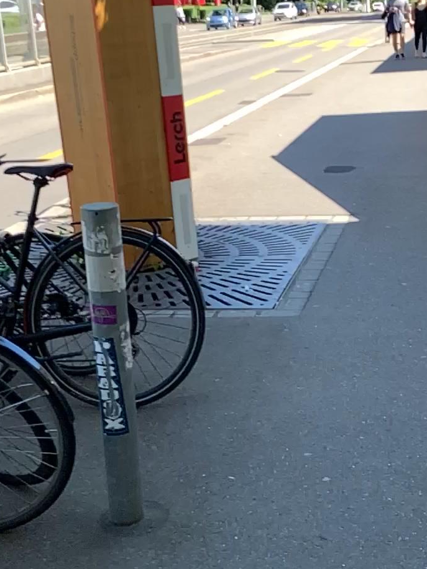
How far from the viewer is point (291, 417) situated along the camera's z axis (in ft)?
11.8

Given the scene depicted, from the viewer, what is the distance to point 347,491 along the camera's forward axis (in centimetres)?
300

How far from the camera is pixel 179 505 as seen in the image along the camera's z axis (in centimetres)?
303

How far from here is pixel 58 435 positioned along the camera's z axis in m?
2.87

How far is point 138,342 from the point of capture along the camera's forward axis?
4.48 m

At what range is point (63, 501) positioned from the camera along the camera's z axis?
313cm

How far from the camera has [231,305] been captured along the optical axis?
5.00m

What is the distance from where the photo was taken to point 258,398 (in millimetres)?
3793
